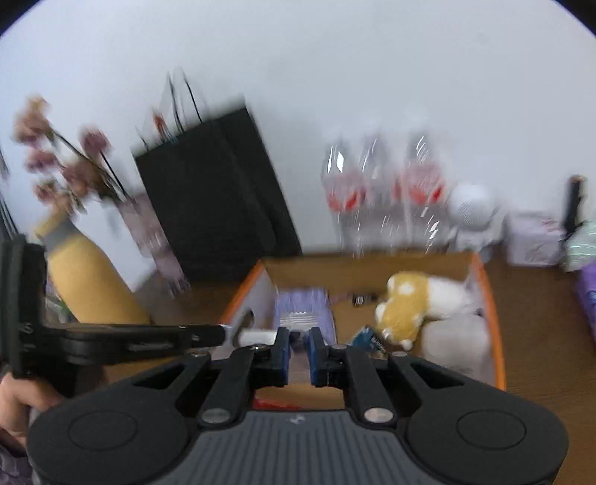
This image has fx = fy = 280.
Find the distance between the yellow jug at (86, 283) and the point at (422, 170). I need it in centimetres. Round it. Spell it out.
sixty centimetres
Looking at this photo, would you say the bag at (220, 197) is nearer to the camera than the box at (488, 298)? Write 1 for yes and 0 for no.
0
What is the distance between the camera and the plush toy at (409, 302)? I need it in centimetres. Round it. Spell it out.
thirty-two centimetres
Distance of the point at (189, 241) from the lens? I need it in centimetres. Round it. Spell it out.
fifty-four centimetres
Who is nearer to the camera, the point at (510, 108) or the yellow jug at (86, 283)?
the point at (510, 108)
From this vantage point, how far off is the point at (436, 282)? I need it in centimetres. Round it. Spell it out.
thirty-three centimetres
